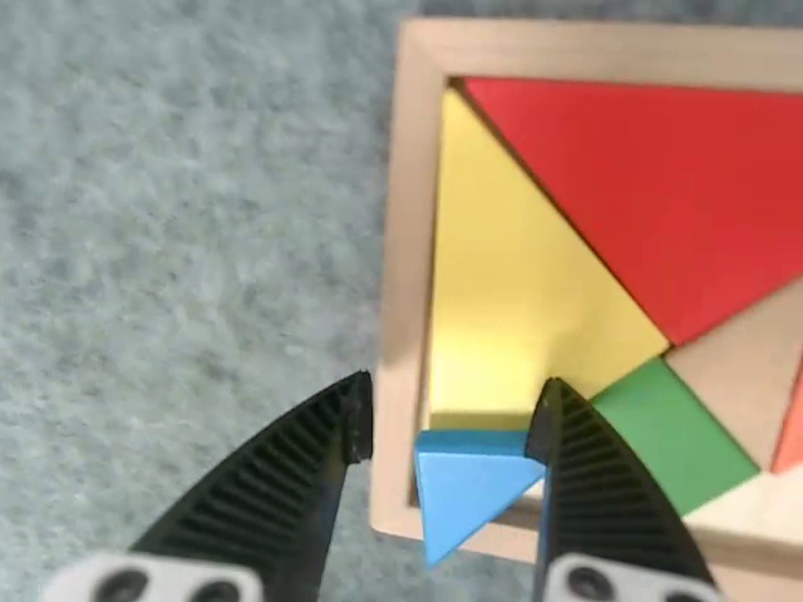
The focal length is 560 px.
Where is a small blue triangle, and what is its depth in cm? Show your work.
Location: (464, 482)
Opposite edges: (420, 499), (534, 485)
Apparent size = sqrt((534 - 420)^2 + (499 - 485)^2) = 115 px
Physical size ≈ 2.7 cm
Depth = focal length * physical size / apparent size = 560 * 2.7 / 115 = 13.1 cm
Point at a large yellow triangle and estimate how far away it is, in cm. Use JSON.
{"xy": [502, 289], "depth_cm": 12.1}
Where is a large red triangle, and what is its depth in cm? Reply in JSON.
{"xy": [665, 176], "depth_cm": 10.5}
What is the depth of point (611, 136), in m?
0.105
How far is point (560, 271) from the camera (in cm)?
11.6
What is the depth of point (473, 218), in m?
0.118
